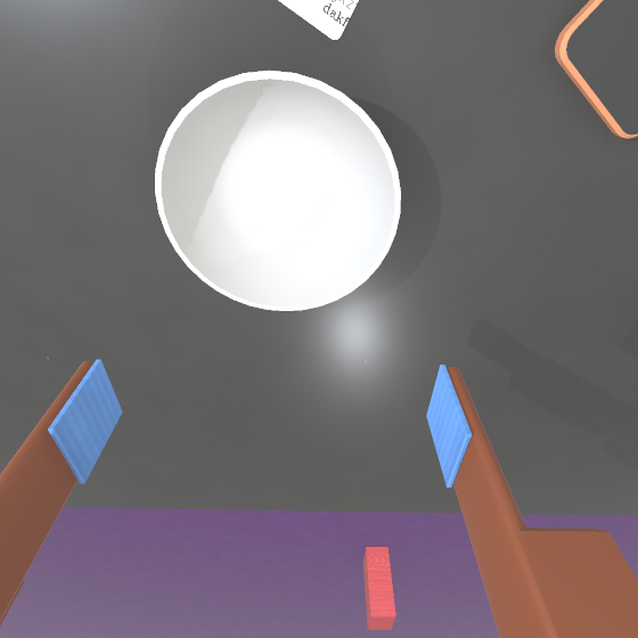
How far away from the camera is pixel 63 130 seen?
0.679ft

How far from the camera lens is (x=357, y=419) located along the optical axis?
0.348m

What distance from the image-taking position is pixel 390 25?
7.00 inches

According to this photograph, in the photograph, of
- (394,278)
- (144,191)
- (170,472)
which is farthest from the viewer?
(170,472)

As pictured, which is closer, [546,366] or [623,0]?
[623,0]

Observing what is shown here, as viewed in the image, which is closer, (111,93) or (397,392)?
(111,93)

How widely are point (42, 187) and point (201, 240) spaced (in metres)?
0.098

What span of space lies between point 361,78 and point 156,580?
2761 mm

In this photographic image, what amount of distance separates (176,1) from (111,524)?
2178 mm

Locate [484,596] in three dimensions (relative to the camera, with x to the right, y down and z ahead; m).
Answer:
(0.974, 1.631, 2.286)

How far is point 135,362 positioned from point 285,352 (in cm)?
12.1

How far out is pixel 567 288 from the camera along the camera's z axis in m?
0.262

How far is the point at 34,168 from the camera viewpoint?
0.719 ft

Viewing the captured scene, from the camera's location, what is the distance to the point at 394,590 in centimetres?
225.6

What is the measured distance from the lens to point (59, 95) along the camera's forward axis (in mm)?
197

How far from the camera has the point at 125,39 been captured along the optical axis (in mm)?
183

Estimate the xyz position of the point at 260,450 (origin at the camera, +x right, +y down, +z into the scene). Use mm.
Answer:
(-57, 128, 379)

